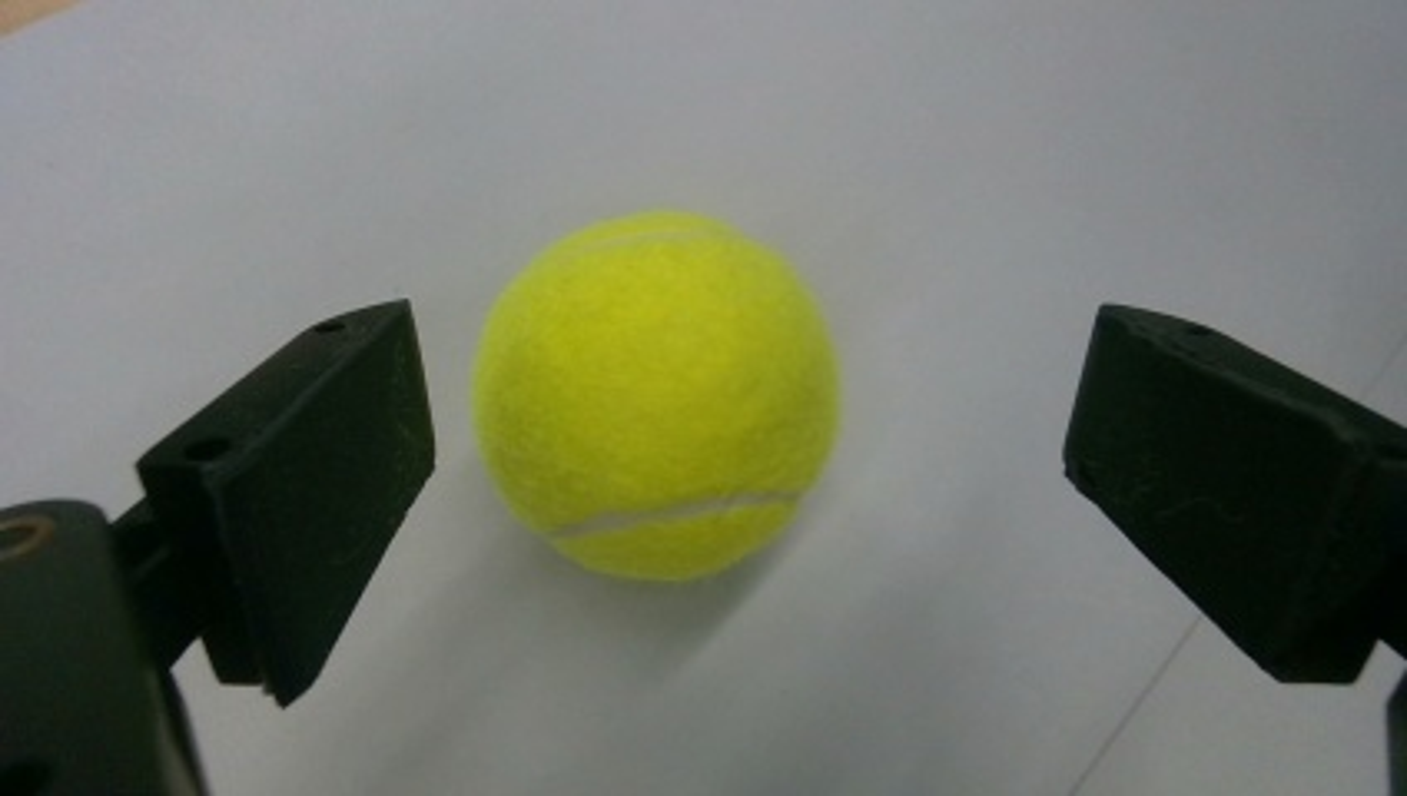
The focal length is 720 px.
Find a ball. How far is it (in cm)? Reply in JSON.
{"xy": [655, 396], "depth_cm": 10.4}
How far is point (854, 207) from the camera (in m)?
0.19
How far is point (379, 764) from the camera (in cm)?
13.7
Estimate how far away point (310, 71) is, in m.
0.18
